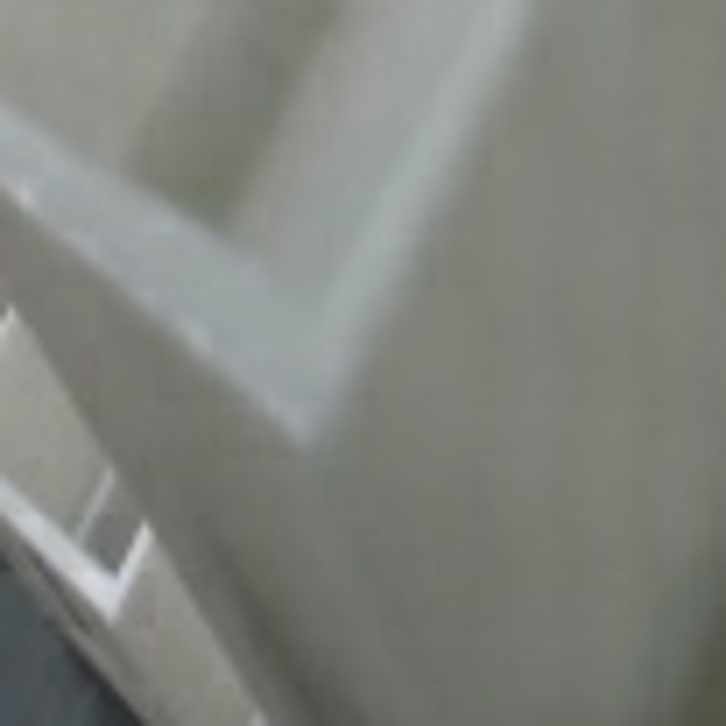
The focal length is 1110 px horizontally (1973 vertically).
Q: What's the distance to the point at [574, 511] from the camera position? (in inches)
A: approximately 2.3 in
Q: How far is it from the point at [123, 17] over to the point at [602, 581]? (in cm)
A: approximately 9.4 cm
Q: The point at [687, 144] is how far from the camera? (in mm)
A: approximately 60 mm
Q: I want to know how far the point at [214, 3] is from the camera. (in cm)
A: approximately 14.4 cm
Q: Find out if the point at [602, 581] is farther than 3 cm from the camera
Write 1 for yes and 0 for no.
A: 1
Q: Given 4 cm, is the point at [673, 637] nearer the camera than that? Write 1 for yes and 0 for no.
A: 0
